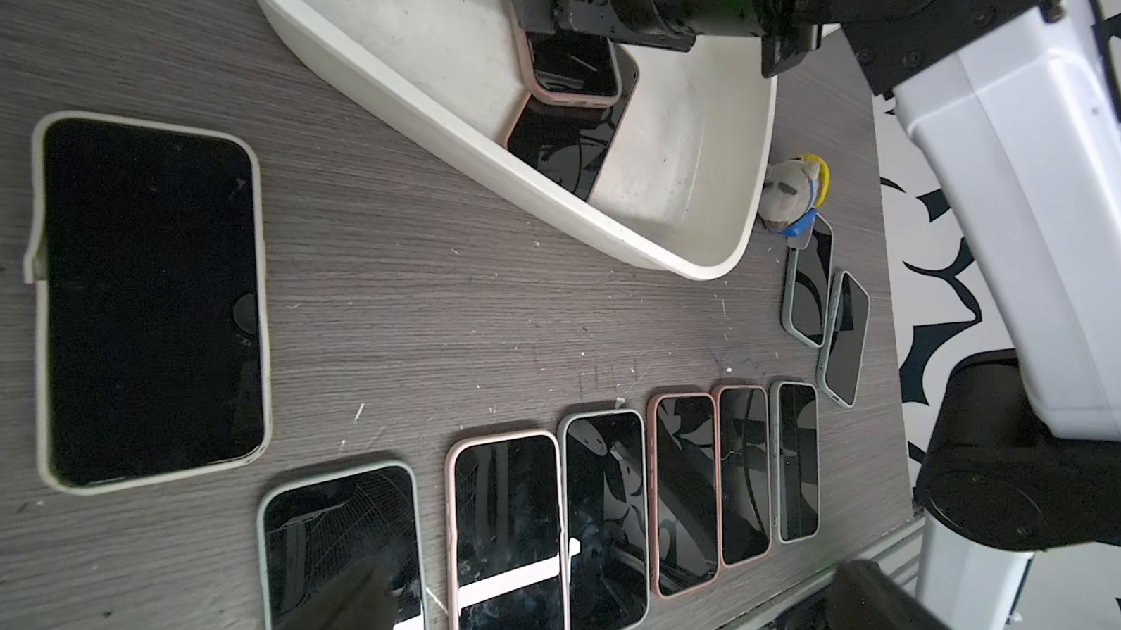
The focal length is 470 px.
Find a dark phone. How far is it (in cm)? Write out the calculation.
Position in the image: (146, 261)
Opposite edges: (140, 126), (160, 474)
Size in pixels = √((160 - 140)² + (474 - 126)²) = 349 px
Physical size ≈ 15.1 cm
Depth = focal length × physical size / size in pixels = 470 × 15.1 / 349 = 20.3 cm
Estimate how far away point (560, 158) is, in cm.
35.0
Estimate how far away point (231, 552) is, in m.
0.227
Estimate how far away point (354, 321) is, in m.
0.266
